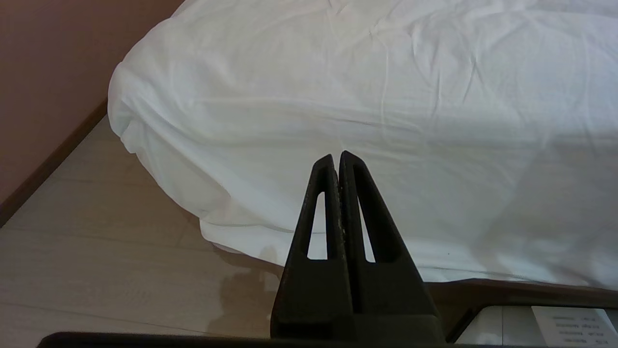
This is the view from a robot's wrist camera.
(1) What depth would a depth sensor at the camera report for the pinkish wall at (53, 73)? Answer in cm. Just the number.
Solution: 107.3
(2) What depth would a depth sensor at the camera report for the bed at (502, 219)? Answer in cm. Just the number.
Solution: 38.9
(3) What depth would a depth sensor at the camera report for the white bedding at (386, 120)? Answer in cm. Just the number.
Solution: 32.9
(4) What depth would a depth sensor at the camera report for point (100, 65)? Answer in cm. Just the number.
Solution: 125.1
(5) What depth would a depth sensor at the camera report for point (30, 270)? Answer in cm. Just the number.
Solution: 86.0
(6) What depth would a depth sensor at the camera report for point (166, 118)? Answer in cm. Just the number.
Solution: 38.1
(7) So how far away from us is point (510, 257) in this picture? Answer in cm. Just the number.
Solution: 42.7
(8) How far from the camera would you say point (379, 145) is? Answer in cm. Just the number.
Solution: 34.5
